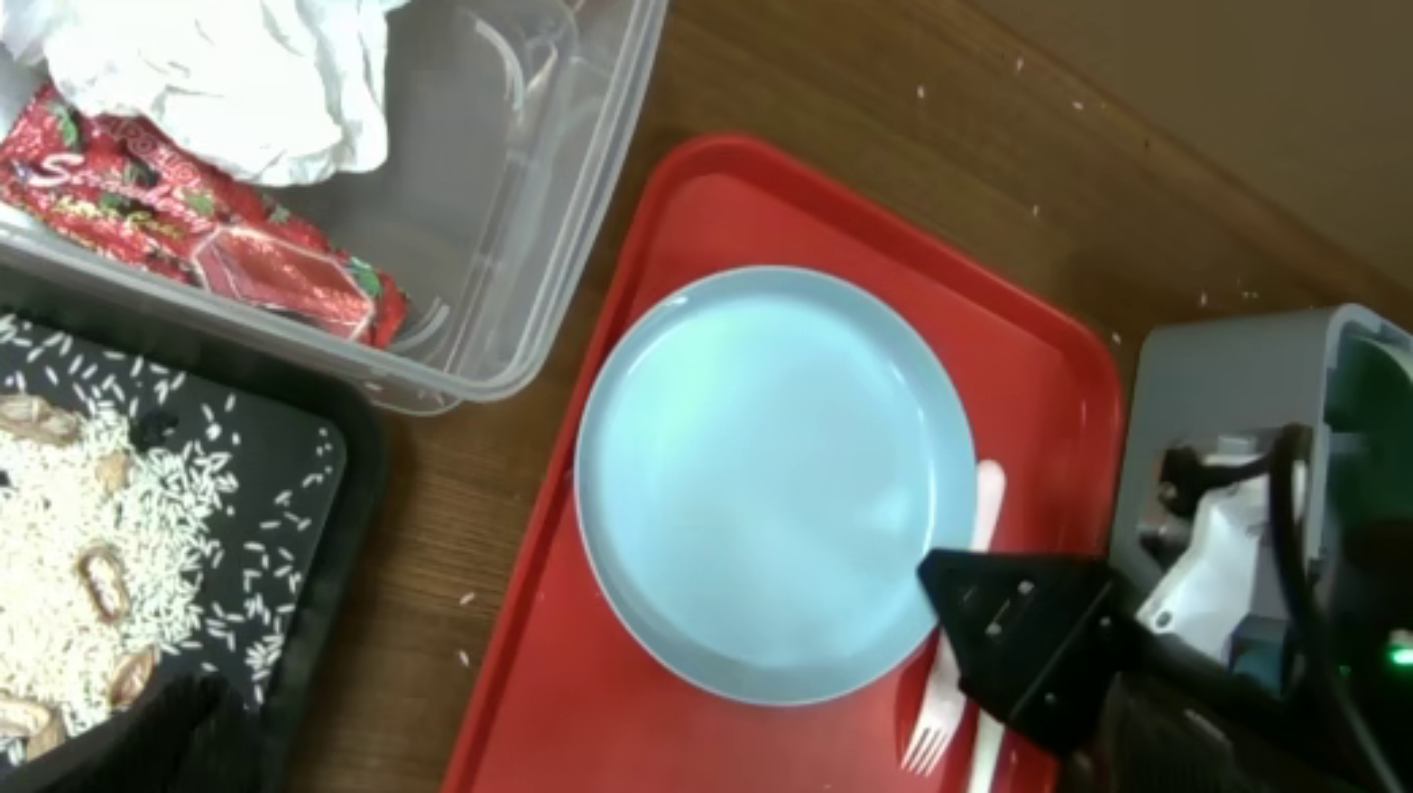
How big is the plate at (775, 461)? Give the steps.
Actual size ≈ 19.0 cm
Edges: (774, 269), (774, 705)
Size in the image = 705 − 269 = 436 px
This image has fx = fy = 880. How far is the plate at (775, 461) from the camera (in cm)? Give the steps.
Distance from the camera = focal length × actual size ÷ size in the image = 880 × 19.0 ÷ 436 = 38.3 cm
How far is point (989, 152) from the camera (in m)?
0.477
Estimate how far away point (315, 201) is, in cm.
32.9
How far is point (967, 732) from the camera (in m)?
0.433
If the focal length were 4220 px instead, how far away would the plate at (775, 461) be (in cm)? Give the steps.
Distance from the camera = focal length × actual size ÷ size in the image = 4220 × 19.0 ÷ 436 = 183.9 cm
